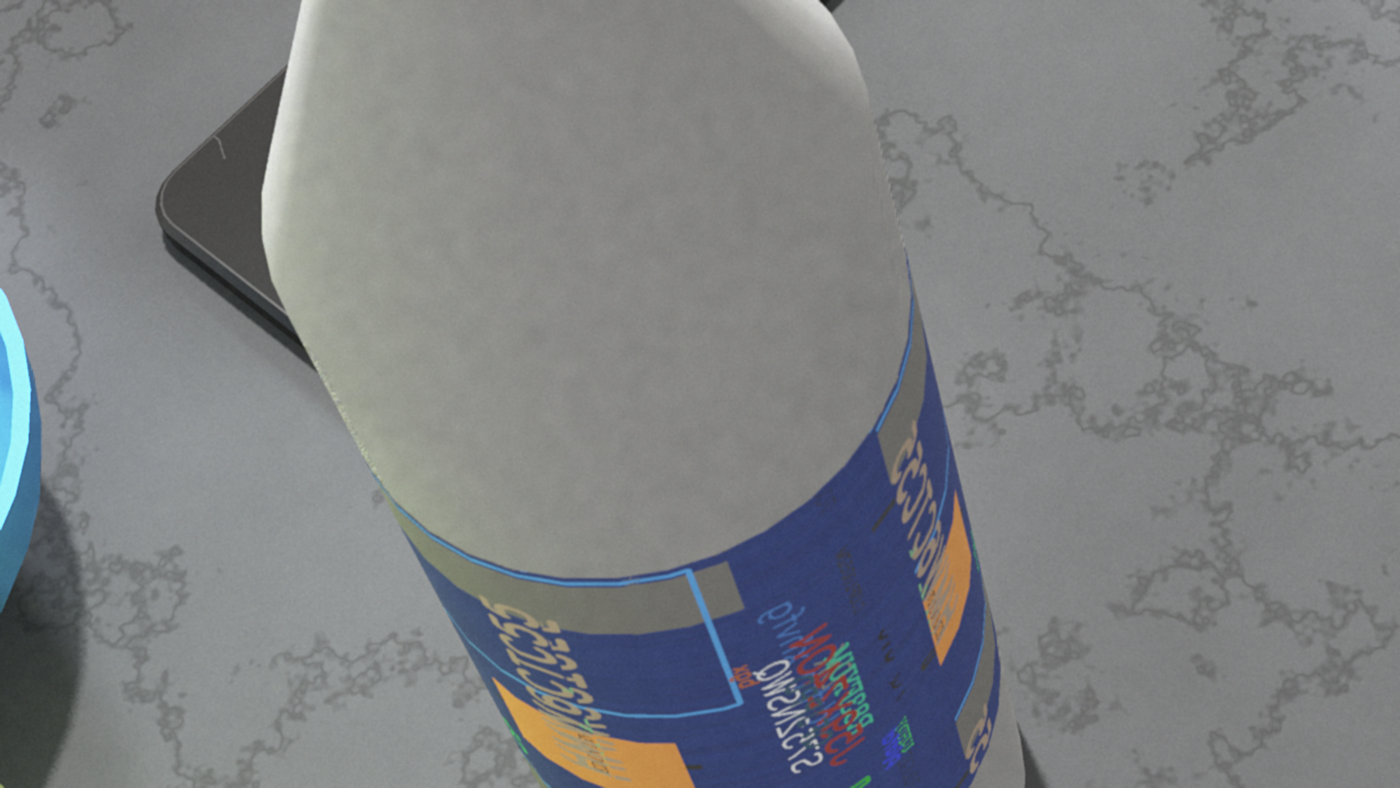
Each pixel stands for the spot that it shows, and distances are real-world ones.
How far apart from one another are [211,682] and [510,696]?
13.9cm

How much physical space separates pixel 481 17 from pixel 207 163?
0.297 m

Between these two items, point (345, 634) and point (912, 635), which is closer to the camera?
point (912, 635)

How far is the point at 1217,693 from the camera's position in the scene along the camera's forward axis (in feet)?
1.842

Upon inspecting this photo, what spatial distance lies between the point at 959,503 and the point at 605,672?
6.4 cm

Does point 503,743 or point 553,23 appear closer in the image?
point 553,23

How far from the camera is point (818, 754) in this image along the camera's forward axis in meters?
0.473

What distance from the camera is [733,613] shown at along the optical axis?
432 millimetres

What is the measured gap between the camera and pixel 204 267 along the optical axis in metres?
0.640

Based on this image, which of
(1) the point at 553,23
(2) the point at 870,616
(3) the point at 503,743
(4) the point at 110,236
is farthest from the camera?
(4) the point at 110,236

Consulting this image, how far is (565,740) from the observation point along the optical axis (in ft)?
1.550

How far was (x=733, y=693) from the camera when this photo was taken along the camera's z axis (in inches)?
17.73

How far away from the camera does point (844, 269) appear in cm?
39.8

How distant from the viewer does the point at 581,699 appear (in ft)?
1.492

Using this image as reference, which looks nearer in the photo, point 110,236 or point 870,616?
point 870,616

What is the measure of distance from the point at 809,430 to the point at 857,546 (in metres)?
0.033

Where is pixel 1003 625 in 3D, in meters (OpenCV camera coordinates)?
(0.052, 0.040, 0.575)

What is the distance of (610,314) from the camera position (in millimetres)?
381

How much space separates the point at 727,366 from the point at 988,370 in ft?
0.713

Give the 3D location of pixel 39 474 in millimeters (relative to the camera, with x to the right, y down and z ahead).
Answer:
(-114, 14, 584)

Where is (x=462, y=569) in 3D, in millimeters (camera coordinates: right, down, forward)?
(-31, 23, 433)

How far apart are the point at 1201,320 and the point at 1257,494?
3.7 cm

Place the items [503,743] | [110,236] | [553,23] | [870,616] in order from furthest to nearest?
[110,236]
[503,743]
[870,616]
[553,23]
